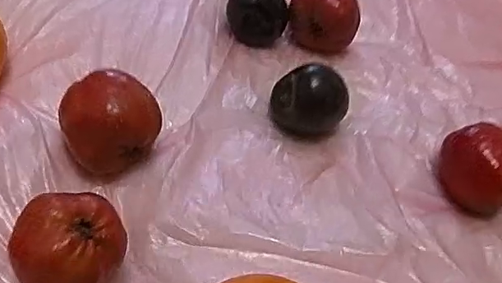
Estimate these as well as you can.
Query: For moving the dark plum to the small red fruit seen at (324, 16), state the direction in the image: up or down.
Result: up
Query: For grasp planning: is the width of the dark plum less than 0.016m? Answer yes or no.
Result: No.
